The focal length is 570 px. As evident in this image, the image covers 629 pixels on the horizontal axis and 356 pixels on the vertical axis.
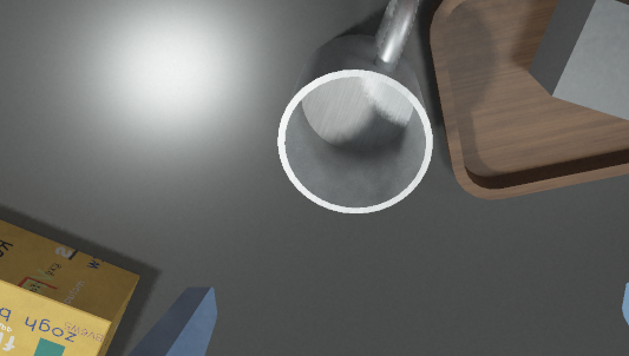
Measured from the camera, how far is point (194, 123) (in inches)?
13.56

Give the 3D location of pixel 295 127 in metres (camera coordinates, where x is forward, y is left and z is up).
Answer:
(0.299, 0.009, 0.026)

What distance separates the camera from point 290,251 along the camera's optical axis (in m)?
0.377

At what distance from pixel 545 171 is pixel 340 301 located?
161 mm

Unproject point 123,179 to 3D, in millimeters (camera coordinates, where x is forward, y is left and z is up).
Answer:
(364, 115, -1)

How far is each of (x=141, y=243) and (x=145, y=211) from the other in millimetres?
24

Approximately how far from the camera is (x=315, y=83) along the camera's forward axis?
9.81 inches

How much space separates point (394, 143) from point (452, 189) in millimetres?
53

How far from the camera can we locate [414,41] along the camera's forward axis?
0.312m

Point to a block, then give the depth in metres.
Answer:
(613, 55), 0.257 metres

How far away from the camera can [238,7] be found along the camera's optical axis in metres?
0.314

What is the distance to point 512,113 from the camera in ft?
1.053

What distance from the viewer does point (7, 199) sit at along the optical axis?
0.377 m

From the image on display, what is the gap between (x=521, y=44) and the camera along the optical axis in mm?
304

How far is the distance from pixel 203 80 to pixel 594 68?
20.8 centimetres

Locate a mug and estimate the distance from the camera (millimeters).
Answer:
(359,118), 330 millimeters
